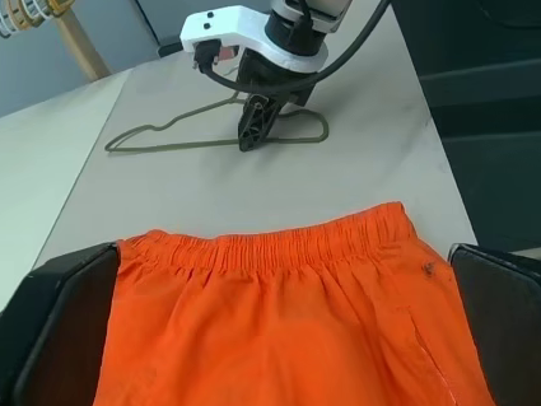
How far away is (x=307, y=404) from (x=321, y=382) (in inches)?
0.49

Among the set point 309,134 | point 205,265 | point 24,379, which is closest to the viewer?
point 24,379

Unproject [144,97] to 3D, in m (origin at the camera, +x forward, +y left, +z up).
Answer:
(0.670, 0.169, 0.140)

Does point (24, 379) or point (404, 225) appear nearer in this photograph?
point (24, 379)

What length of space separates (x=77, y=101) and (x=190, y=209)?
42.1cm

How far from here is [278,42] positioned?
0.401 m

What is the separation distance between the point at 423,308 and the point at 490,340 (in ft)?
0.575

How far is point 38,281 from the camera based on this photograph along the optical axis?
74mm

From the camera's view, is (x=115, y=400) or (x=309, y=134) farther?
(x=309, y=134)

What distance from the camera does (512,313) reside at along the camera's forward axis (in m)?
0.082

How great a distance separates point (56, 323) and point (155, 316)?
0.268 metres

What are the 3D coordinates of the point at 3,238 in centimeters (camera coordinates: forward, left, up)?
(52.5, 29.1, -3.9)

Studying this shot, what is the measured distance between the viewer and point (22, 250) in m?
0.493

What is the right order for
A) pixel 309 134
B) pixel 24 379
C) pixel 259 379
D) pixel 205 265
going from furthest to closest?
pixel 309 134, pixel 205 265, pixel 259 379, pixel 24 379

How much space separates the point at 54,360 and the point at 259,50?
36.5cm

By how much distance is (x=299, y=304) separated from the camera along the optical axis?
0.930ft

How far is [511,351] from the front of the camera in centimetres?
8.2

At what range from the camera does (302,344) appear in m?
0.259

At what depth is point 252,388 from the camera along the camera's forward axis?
258 millimetres

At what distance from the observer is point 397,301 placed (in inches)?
10.44

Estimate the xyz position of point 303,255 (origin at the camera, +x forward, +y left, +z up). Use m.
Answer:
(0.320, -0.020, -0.033)

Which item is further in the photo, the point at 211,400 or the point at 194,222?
the point at 194,222
